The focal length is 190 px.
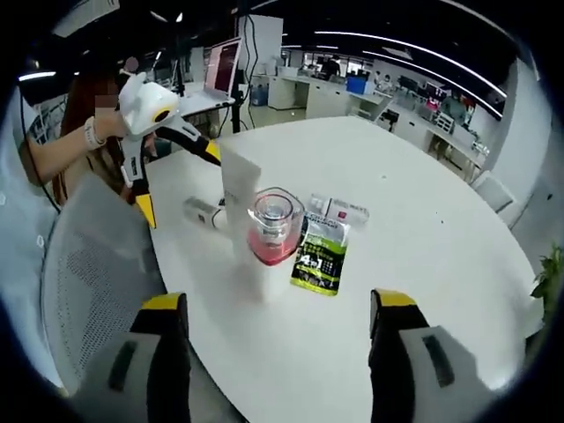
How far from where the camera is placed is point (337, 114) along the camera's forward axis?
234.3 centimetres

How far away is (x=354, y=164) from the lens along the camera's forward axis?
1.688 feet

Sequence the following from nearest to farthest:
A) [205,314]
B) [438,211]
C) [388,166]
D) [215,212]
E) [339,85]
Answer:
[205,314] < [215,212] < [438,211] < [388,166] < [339,85]

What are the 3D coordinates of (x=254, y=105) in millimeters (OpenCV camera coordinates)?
(-537, -2246, 3454)

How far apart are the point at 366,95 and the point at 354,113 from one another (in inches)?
14.95

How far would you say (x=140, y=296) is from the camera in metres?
0.214

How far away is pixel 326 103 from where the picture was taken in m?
2.395

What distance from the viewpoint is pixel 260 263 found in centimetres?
15.4

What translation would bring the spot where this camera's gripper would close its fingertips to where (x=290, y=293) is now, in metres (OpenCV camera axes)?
(0.004, 0.059, 0.116)

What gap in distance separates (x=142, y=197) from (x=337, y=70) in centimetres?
495.2

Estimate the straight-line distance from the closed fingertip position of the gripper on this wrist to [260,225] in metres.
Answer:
0.053

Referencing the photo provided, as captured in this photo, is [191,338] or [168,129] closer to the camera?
[191,338]

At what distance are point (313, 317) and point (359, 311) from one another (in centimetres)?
6.9

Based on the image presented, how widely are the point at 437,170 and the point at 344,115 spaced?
81.43 inches

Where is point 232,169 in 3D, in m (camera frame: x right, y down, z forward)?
(-0.041, -0.036, 0.153)

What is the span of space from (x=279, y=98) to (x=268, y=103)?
311 mm

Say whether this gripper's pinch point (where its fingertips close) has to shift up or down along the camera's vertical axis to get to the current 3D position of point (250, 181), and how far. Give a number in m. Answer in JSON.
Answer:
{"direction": "up", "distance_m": 0.078}

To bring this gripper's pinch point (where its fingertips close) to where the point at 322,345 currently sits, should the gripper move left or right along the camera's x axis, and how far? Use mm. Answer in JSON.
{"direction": "right", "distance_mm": 43}

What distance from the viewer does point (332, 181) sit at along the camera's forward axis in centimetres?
43.9

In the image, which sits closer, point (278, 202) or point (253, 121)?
point (278, 202)

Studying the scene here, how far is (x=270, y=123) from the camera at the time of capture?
8.831 feet

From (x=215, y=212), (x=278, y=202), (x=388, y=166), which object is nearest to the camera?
(x=278, y=202)

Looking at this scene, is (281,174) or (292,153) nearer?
(281,174)

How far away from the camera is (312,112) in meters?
2.687

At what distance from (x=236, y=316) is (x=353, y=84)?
2.967 meters

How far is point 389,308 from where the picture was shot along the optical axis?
7.8 cm

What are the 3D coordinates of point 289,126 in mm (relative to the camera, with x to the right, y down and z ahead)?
(40, -347, 703)
